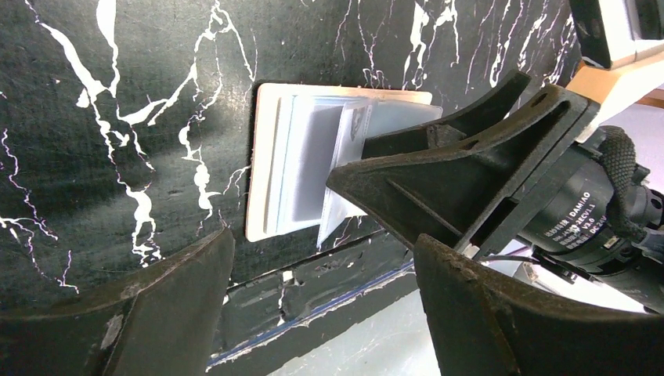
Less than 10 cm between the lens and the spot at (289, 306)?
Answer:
no
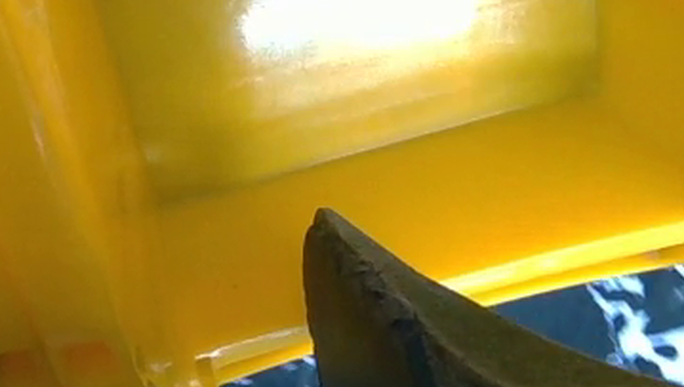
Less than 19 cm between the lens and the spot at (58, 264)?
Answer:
yes
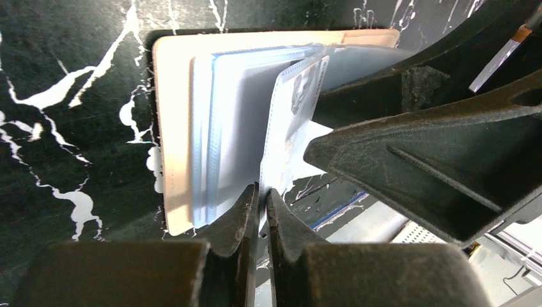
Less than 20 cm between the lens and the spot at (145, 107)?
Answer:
yes
